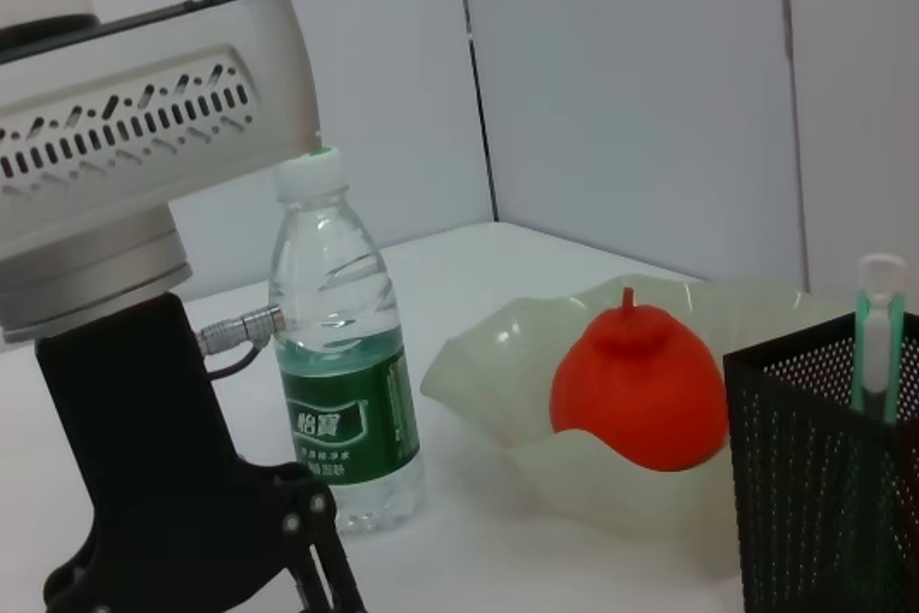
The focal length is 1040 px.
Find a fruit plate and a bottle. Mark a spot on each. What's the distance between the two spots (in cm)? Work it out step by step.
Fruit plate: pixel (493, 372), depth ≈ 56.0 cm
Bottle: pixel (339, 345), depth ≈ 46.6 cm
Offset in the image plane ≈ 7.9 cm
Depth offset = 56.0 - 46.6 = 9.4 cm
Total distance = √(offset in the image plane² + depth offset²) = √(7.9² + 9.4²) = 12.3 cm
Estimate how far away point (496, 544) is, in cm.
46.4
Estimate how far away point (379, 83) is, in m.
0.962
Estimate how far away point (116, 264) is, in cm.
27.2
